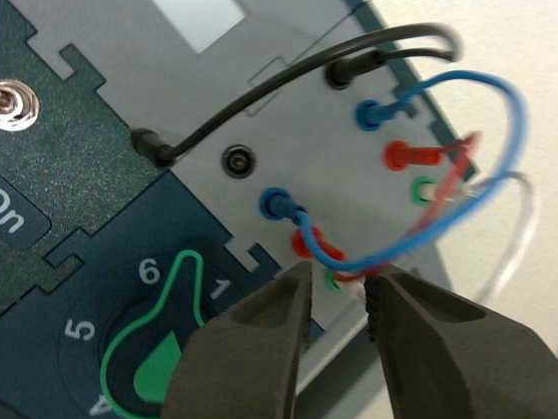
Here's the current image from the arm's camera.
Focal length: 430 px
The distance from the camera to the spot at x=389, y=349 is 115 mm.
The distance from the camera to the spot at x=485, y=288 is 325 mm.
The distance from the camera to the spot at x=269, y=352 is 77 mm.
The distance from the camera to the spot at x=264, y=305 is 99 mm.
